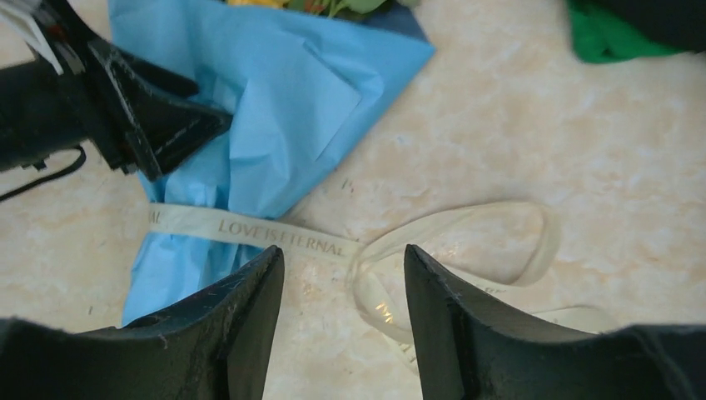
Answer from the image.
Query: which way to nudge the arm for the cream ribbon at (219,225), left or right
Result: left
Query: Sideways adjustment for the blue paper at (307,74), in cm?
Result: 3.2 left
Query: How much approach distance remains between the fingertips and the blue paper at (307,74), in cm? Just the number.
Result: 18.2
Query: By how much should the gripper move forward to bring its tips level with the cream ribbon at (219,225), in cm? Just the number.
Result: 8.9
